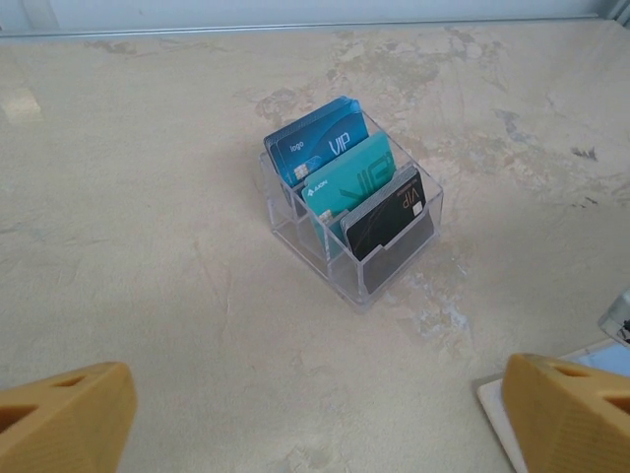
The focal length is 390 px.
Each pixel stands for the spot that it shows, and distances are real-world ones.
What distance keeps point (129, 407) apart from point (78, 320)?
185 millimetres

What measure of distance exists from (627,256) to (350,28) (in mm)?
413

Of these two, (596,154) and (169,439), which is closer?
(169,439)

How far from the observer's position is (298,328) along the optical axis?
0.26 m

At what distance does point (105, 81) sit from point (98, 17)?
18.6 cm

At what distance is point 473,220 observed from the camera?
0.34m

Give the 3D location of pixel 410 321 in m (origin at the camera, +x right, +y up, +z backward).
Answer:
(0.072, -0.063, -0.277)

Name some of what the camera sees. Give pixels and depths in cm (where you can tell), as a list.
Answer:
- clear plastic box (394, 258)
- card holder (343, 212): 25.9 cm

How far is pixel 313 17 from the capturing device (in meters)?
0.58

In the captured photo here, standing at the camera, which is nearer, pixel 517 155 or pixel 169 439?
pixel 169 439

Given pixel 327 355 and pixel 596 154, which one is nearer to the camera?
pixel 327 355

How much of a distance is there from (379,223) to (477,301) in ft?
0.34

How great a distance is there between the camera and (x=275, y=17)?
560mm

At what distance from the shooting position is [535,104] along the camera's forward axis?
0.47 metres

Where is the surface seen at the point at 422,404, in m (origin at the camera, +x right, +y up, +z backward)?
(0.072, -0.109, -0.245)

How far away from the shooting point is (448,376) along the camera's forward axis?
258 mm

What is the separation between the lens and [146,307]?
25.6 cm

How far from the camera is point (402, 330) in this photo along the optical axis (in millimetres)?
273
